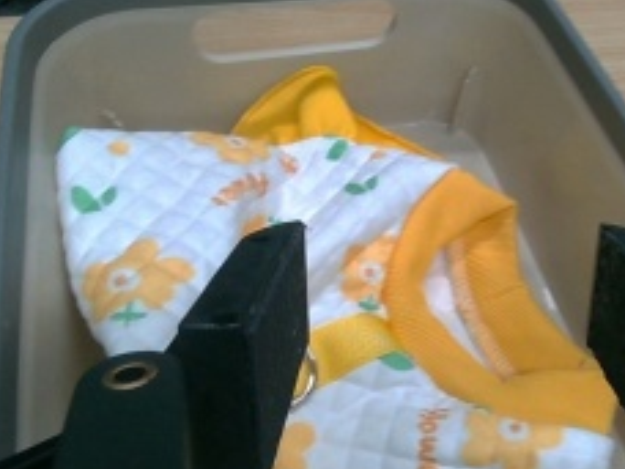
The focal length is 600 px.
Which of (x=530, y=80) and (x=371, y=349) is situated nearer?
(x=371, y=349)

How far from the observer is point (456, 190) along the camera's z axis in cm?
22.8

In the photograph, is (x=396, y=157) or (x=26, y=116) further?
(x=396, y=157)

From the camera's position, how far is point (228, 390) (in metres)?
0.07

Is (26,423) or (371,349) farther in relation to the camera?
(371,349)

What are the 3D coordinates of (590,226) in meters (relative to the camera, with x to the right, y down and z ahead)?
(0.105, -0.003, 0.211)

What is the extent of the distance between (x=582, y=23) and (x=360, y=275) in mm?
253

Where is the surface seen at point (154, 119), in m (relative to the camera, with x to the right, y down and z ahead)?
(-0.065, -0.048, 0.260)

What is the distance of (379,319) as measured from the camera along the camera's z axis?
0.21 metres

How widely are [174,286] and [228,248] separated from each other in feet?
0.08

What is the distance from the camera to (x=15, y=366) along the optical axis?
0.15m

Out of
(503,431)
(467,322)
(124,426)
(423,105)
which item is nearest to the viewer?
(124,426)

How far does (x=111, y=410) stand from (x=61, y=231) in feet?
0.46

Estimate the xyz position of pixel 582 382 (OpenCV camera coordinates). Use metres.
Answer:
(0.089, 0.049, 0.185)

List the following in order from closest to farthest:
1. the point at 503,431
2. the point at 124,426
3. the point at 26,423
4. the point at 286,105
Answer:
the point at 124,426 → the point at 26,423 → the point at 503,431 → the point at 286,105

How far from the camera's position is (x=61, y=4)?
213 millimetres

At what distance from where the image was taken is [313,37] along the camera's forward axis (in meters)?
0.26

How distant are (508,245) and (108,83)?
6.67 inches

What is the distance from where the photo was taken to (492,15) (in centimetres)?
24.3

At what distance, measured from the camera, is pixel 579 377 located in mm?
187

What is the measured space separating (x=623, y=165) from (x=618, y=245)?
0.12 meters

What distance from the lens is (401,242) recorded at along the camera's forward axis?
0.22 m

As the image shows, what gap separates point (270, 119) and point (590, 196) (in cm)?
13.7
